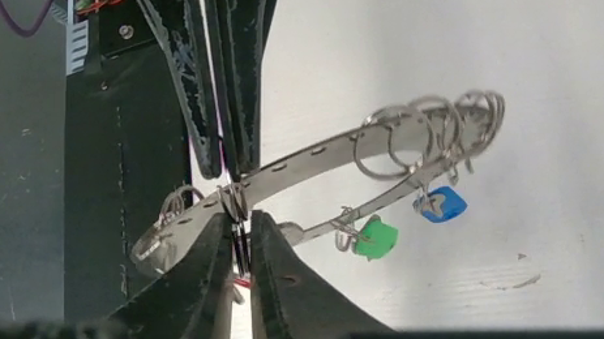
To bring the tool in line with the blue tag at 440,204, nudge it right.
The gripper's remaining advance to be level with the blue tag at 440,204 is 13.9 cm.
